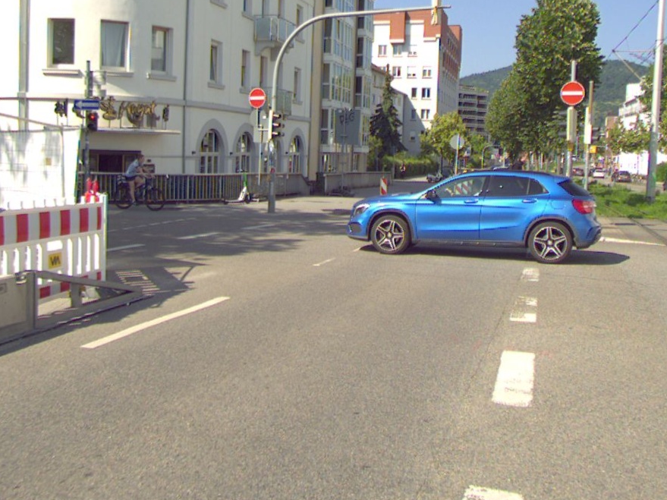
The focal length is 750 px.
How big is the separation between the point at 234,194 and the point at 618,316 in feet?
65.3

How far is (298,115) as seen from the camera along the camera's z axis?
139ft

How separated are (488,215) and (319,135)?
3456cm

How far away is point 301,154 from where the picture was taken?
4455 centimetres

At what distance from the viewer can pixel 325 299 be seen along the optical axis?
8500 mm

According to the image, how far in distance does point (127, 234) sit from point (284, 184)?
55.5 feet

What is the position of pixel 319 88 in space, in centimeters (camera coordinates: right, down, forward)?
(-87, -969, 4632)

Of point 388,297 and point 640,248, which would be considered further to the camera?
point 640,248

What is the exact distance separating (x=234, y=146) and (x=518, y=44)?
1353cm

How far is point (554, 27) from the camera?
32701 mm

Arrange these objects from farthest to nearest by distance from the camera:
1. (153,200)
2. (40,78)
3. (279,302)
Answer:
(40,78)
(153,200)
(279,302)

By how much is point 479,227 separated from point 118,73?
18189 mm

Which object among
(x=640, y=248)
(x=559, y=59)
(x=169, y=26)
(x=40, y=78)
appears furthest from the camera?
(x=559, y=59)

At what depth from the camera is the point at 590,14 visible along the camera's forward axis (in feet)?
105

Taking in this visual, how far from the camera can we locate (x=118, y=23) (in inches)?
1068

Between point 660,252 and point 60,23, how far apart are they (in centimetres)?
2289

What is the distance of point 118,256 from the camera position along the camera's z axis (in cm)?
1173

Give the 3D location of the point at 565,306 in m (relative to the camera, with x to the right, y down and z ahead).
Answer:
(2.52, 0.58, 8.61)

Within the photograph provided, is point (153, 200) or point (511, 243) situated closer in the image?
point (511, 243)

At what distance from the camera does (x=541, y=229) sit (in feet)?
42.1

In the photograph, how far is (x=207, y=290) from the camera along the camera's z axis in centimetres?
886

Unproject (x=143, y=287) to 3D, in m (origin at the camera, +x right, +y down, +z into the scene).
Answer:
(-2.14, 0.41, 8.39)

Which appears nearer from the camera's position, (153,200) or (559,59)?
(153,200)
